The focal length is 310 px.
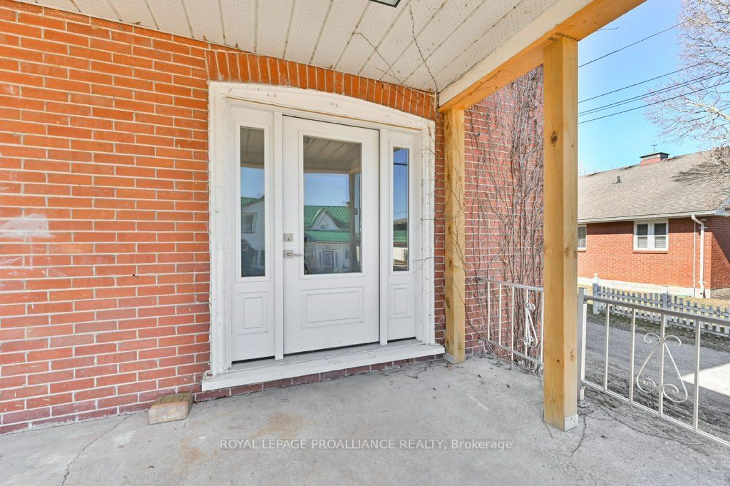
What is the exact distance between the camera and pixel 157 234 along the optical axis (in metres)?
2.08

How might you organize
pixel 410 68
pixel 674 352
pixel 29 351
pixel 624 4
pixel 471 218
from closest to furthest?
pixel 624 4 → pixel 29 351 → pixel 410 68 → pixel 471 218 → pixel 674 352

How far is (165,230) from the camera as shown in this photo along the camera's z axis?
6.86 ft

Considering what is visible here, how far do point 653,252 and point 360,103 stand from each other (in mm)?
12795

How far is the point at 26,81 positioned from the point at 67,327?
1480mm

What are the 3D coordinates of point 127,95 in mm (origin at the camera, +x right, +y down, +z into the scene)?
(-1543, -956, 2000)

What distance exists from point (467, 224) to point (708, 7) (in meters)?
8.80

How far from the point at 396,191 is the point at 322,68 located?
3.91ft

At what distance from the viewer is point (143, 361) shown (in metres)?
2.05

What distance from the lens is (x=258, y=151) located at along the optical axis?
2422mm

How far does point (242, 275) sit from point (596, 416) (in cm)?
262

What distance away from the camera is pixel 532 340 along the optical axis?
323 cm

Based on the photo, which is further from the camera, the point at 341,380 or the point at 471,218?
the point at 471,218

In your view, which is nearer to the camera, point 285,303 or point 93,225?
point 93,225

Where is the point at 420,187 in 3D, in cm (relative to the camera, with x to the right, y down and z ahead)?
(52, -51, 286)

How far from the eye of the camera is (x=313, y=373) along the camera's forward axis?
7.86 feet

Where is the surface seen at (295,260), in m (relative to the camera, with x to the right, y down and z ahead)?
(-0.57, 0.14, 2.53)

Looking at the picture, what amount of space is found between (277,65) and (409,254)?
190 centimetres

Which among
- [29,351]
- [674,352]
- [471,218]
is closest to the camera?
[29,351]

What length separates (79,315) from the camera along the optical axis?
6.33 ft

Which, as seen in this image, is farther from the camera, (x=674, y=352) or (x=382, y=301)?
(x=674, y=352)

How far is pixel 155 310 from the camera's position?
207 cm

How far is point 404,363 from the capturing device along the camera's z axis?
9.07 feet
